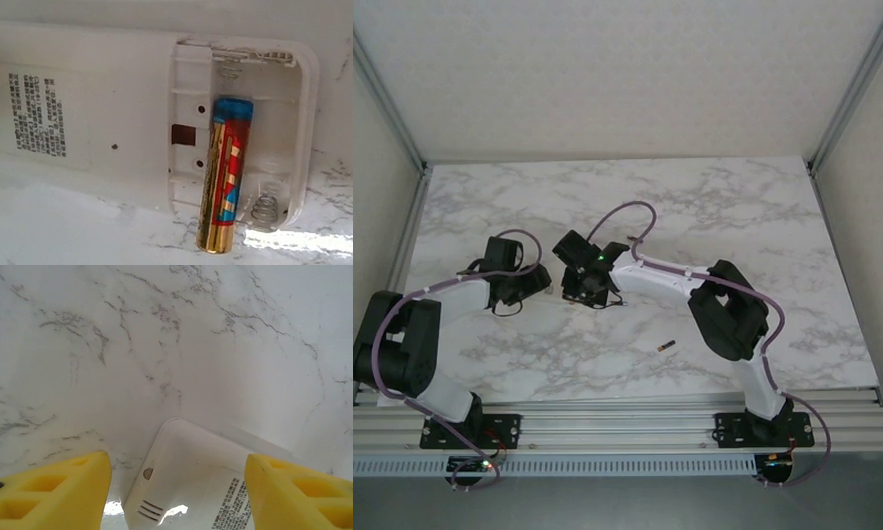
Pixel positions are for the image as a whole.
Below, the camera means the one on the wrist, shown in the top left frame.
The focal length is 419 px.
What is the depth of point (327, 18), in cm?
10.7
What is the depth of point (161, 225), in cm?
14.6
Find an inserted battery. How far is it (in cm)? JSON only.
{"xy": [222, 173], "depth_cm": 11.4}
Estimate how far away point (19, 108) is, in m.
0.133
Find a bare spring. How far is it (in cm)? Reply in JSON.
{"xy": [264, 208], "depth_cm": 12.6}
